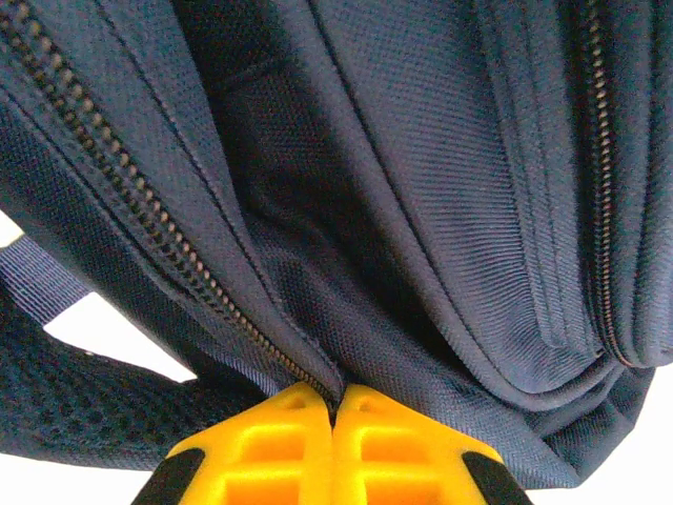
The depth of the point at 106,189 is six centimetres.
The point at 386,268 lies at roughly nine centimetres from the camera.
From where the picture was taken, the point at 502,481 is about six centimetres away.
